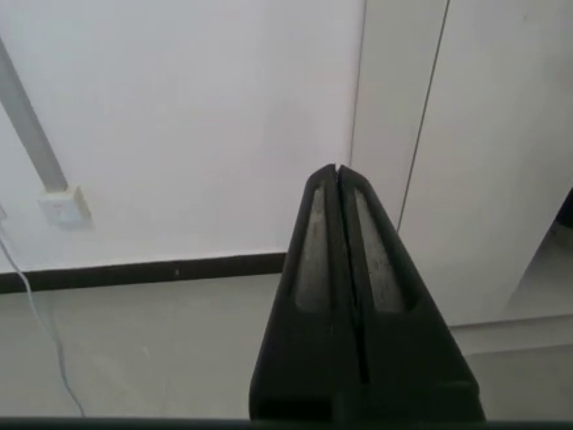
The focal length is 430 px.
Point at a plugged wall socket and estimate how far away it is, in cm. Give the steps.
Position in the image: (62, 205)
Endpoints: (44, 212), (85, 203)
Span in the image = √((85 - 44)² + (212 - 203)²) = 42 px
Real span ≈ 8.0 cm
Distance = focal length × real span / span in the image = 430 × 8.0 / 42 = 81.9 cm
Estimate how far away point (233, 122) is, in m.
0.809
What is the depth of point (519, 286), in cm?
93.7
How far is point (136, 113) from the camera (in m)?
0.772
